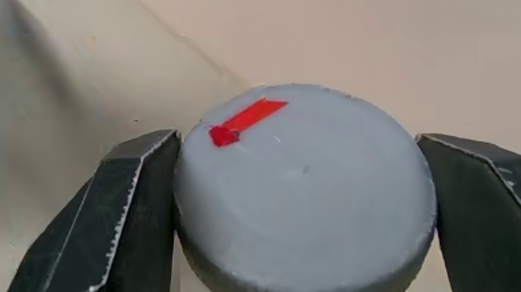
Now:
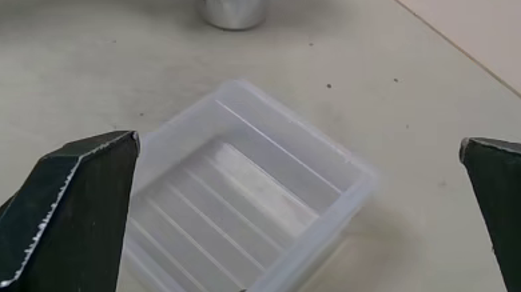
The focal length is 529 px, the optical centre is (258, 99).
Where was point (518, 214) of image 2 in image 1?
on the gripper
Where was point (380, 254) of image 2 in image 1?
out of view
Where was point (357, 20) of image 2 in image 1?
hidden
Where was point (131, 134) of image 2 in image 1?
on the gripper
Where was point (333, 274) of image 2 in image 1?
out of view
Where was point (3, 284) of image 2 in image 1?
on the gripper
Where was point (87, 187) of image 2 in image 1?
on the gripper
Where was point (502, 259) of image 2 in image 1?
on the gripper
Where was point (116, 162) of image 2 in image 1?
on the gripper
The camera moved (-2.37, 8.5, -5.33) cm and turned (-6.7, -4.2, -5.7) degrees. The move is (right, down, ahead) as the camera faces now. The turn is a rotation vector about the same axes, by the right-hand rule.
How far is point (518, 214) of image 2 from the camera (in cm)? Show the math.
Same point in image 1: it moves with the camera, so can't triangulate
Depth by eye ~ 8.4 cm
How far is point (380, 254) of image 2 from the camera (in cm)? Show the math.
Same point in image 1: out of view, so can't triangulate
Depth by eye ~ 25.0 cm
